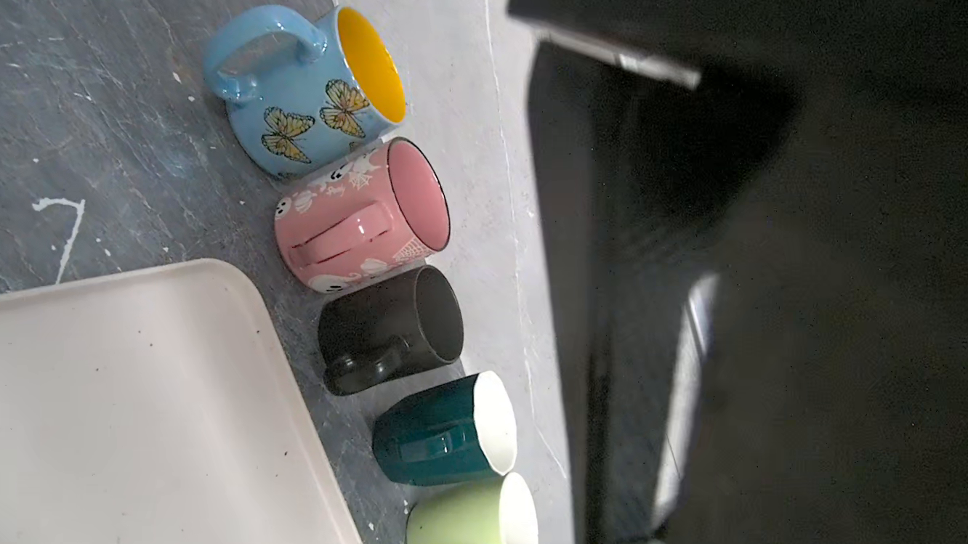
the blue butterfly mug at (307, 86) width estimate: 0.131 m.
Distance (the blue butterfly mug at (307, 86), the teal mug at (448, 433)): 0.260 m.
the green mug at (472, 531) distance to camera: 0.411 m.
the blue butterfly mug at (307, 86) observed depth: 0.345 m.
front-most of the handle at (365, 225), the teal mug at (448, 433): The handle.
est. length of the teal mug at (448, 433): 0.128 m.
